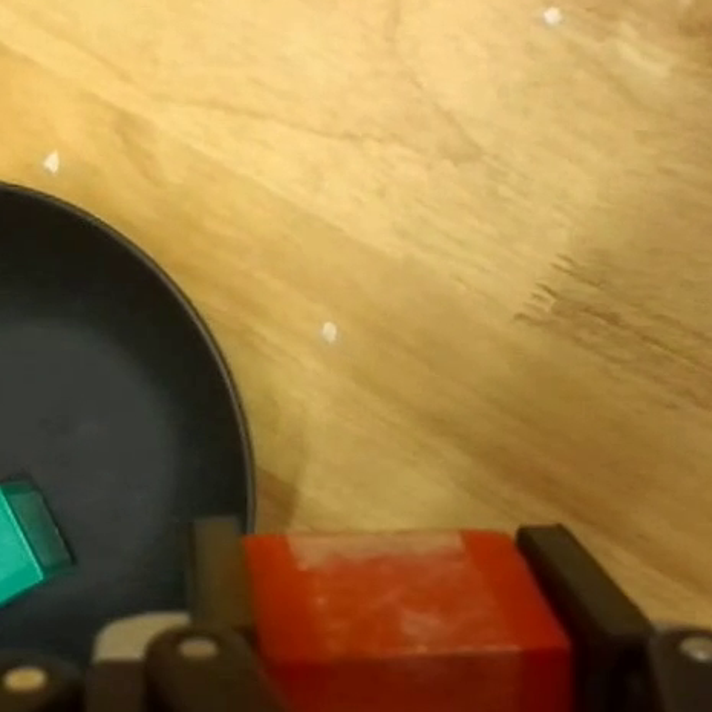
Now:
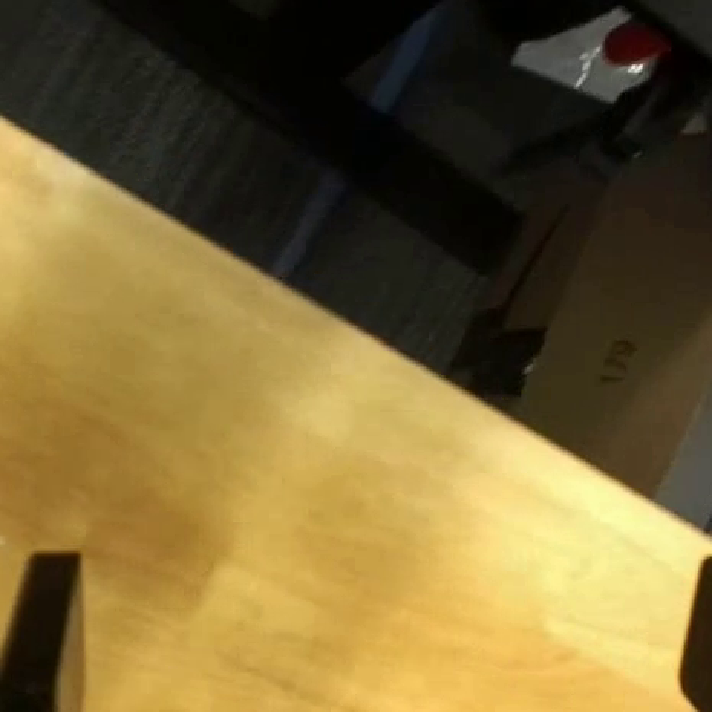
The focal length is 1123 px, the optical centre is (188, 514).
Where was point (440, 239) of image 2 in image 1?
out of view
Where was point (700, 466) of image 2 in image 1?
out of view
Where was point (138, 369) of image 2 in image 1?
out of view
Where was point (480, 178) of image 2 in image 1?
out of view
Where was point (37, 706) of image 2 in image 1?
on the gripper
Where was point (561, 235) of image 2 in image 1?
out of view
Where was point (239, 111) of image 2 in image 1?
out of view
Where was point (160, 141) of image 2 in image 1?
out of view
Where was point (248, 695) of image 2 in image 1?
out of view
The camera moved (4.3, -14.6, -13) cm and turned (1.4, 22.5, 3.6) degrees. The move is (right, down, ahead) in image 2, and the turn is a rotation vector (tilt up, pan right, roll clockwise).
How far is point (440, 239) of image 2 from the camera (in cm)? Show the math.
In image 1: out of view, so can't triangulate
Depth ≈ 120.8 cm
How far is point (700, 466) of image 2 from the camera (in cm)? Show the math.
In image 1: out of view, so can't triangulate
Depth ≈ 113.1 cm
